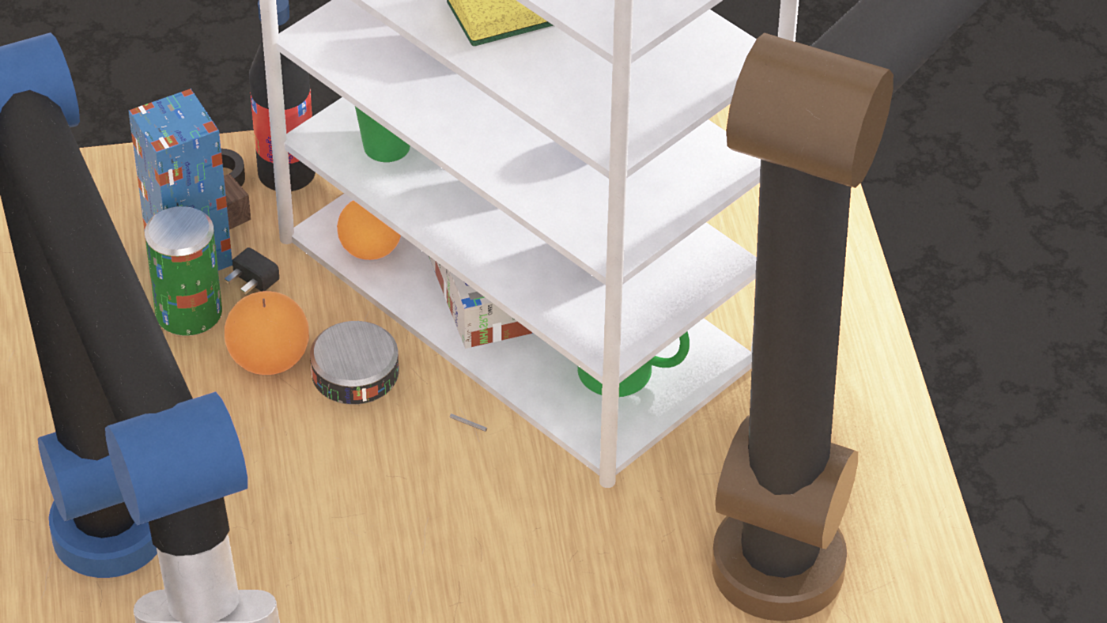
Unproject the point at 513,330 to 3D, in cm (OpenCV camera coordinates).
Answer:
(-3.9, 1.8, 290.4)

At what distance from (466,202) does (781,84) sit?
0.690 metres

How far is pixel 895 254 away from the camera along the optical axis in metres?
4.258

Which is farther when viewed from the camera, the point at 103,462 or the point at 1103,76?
the point at 1103,76

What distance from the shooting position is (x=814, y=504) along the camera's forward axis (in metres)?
2.586

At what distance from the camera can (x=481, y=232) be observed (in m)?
2.827

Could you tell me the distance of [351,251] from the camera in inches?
116.44

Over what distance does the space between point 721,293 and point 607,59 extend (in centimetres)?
41.5

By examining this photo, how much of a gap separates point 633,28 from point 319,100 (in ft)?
6.794

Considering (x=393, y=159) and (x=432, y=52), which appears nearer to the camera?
(x=432, y=52)

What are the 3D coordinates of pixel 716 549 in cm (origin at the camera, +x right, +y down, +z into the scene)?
(14.8, 21.6, 270.6)

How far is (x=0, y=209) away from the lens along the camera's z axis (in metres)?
3.040

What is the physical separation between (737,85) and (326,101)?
7.535ft

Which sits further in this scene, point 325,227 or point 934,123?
point 934,123

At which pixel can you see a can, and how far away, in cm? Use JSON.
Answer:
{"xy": [354, 362], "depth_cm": 285.5}

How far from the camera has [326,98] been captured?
446.9 cm

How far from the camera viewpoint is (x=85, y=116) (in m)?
4.437

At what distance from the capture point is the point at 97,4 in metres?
4.609
